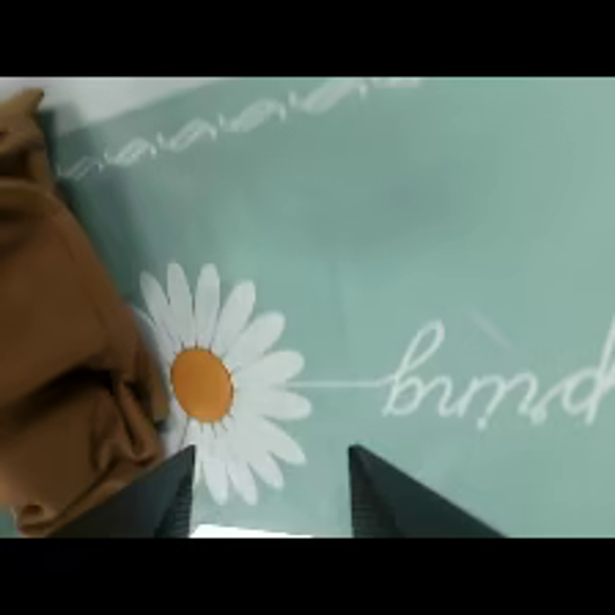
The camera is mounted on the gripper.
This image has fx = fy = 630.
<question>Do you think pixel (544, 226) or pixel (111, 160) is closer to the camera?
A: pixel (111, 160) B: pixel (544, 226)</question>
<answer>B</answer>
<question>Distance of pixel (528, 273) relative to pixel (111, 160)?
A: 3.5 cm B: 6.2 cm C: 11.2 cm D: 20.1 cm</question>
<answer>D</answer>
<question>what depth is pixel (528, 273) at
A: 34.7 cm B: 22.1 cm C: 54.6 cm</question>
<answer>B</answer>
<question>Camera-to-pixel (295, 122) range?
A: 25.7 cm B: 14.6 cm</question>
<answer>A</answer>
